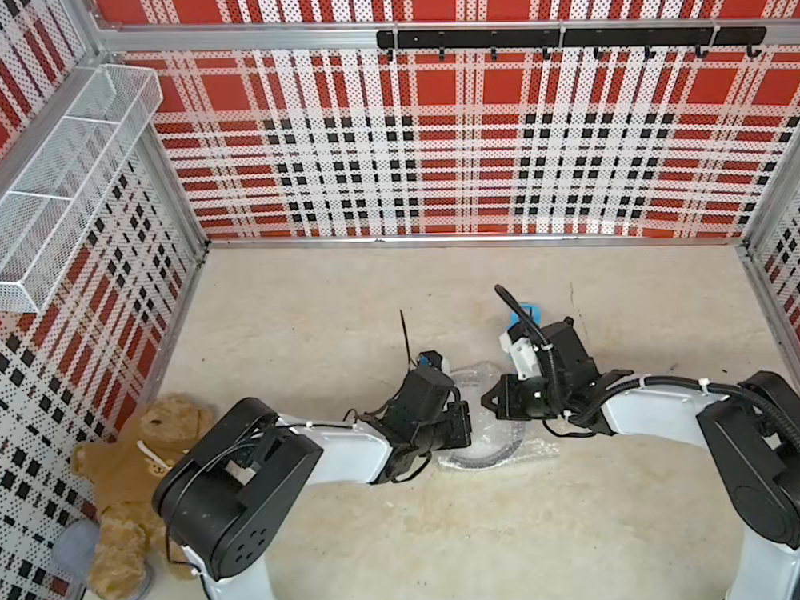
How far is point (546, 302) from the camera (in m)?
1.133
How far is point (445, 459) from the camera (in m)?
0.900
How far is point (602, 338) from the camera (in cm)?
108.3
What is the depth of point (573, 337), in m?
0.776
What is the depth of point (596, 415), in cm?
71.1
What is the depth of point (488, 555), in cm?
84.7
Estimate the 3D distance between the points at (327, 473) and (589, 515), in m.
0.472
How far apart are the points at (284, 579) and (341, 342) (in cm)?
41.0
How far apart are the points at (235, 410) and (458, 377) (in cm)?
51.1
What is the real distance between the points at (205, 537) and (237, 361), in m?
0.619
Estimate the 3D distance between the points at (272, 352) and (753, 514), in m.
0.819
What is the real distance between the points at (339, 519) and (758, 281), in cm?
93.9
